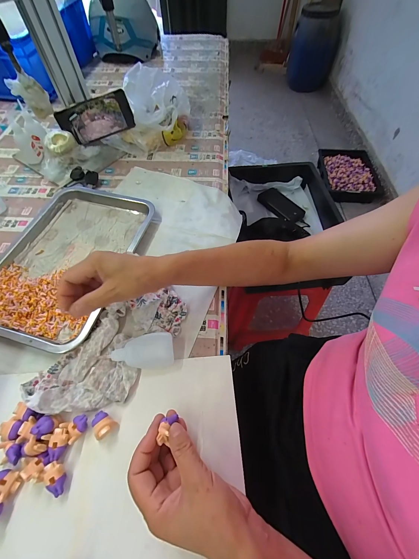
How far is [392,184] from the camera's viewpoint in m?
1.407

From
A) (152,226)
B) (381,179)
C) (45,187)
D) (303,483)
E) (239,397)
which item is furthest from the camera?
(381,179)

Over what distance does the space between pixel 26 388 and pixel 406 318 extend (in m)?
0.430

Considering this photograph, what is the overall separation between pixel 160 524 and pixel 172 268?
0.248 metres

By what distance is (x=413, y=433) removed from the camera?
0.202 meters

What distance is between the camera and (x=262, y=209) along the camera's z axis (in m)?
0.824

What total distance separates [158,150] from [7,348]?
511 millimetres

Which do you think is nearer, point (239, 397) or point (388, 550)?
point (388, 550)

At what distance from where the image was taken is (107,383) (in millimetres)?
322

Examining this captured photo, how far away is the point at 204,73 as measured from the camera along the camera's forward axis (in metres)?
0.823

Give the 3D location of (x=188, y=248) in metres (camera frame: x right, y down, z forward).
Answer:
(-0.038, -0.056, 0.453)

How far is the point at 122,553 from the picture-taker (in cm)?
24.7

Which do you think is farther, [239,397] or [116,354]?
[239,397]

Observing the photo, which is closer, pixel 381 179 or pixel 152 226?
pixel 152 226

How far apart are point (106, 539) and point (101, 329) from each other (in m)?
0.227

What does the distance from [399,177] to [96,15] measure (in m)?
1.546

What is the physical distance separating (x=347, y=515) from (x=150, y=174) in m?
0.646

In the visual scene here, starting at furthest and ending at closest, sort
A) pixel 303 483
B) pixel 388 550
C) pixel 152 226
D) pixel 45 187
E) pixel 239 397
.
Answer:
1. pixel 45 187
2. pixel 152 226
3. pixel 239 397
4. pixel 303 483
5. pixel 388 550

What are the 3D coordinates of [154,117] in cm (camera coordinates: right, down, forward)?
(-11.8, -35.2, 53.7)

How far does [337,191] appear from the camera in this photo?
4.639ft

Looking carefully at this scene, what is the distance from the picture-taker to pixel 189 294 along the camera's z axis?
39.4cm

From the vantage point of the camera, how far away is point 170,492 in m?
0.239

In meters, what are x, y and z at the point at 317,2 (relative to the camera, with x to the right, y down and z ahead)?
(0.776, -1.989, 1.777)
